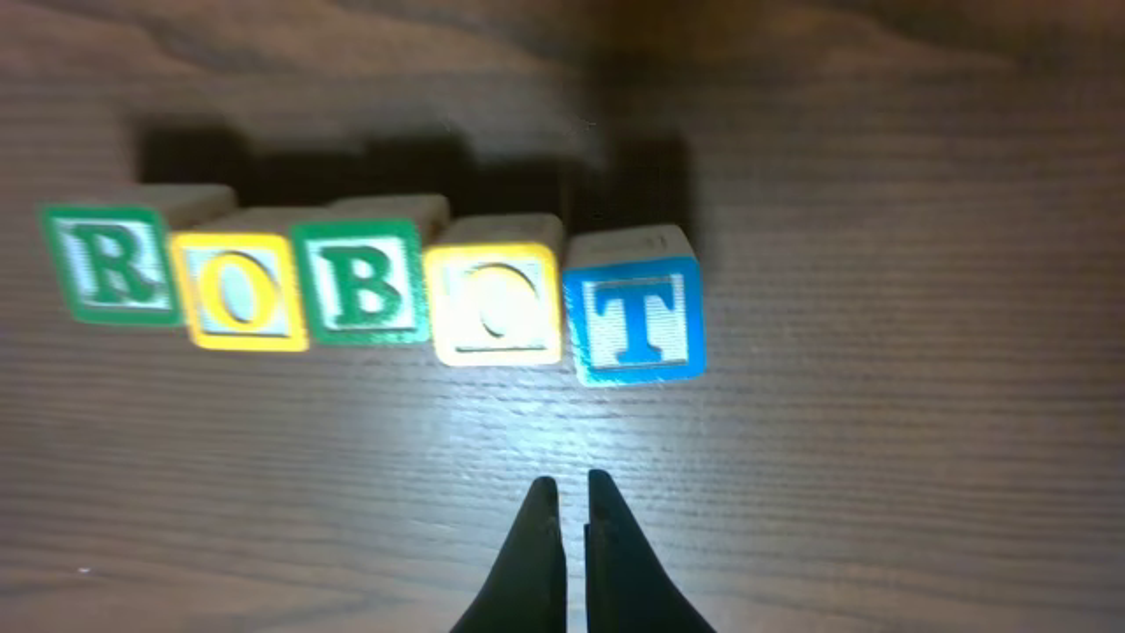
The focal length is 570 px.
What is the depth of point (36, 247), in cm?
16.8
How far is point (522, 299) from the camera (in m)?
0.13
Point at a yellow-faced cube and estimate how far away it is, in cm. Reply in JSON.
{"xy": [236, 273], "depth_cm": 13.3}
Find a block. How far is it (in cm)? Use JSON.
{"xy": [630, 275], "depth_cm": 12.5}
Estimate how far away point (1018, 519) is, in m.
0.18
